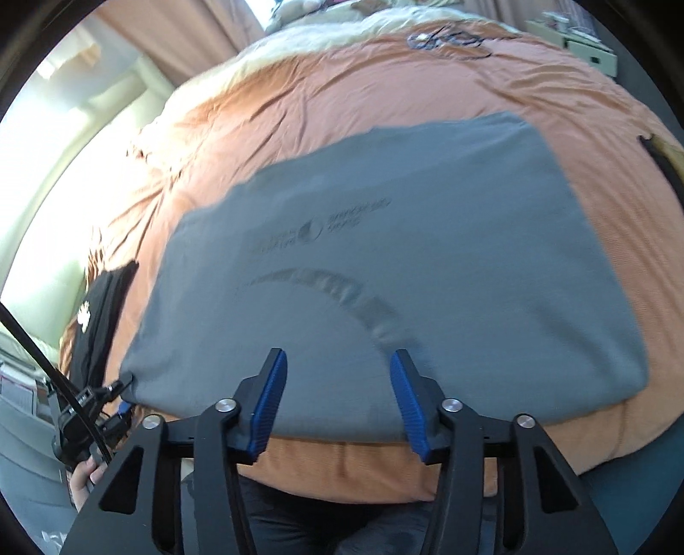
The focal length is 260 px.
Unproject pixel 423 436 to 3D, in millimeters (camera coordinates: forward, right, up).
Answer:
(70, 25, -43)

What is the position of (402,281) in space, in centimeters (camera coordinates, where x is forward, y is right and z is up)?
(20.9, 4.9, 0.8)

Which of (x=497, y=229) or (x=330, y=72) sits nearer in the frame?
(x=497, y=229)

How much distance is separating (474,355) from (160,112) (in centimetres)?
159.2

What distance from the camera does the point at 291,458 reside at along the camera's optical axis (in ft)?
0.664

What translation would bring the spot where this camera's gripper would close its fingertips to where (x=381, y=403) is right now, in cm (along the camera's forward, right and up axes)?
(4.5, 2.7, -4.0)

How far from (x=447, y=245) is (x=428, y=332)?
73 millimetres

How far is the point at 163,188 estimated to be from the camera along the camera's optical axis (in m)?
0.631

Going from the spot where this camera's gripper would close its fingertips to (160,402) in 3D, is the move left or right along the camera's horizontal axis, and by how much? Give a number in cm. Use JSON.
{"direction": "left", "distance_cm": 23.1}

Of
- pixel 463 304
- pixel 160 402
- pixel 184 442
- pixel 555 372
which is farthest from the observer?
pixel 160 402

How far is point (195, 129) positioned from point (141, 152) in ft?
0.735

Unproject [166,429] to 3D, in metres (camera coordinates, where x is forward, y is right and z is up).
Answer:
(0.066, -0.054, -0.044)

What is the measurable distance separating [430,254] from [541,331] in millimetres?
104

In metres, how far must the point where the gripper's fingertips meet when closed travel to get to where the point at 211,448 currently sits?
0.079

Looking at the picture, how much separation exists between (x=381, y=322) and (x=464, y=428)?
13.7 centimetres

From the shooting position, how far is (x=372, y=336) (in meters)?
0.200

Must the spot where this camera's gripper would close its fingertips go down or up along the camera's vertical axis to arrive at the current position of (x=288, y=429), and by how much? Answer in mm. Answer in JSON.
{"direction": "down", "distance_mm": 75}

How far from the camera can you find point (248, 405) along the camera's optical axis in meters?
0.080

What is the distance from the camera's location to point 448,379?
16.1 cm

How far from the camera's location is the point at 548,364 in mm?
135

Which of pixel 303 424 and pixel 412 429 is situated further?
pixel 303 424

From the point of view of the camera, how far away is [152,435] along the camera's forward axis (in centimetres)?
5.9

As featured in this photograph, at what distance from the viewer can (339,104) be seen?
417mm

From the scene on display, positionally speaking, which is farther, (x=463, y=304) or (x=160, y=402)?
(x=160, y=402)

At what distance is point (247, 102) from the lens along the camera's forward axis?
2.270 ft

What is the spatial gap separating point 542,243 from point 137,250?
795 millimetres

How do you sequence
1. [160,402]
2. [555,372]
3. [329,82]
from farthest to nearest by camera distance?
[329,82] → [160,402] → [555,372]
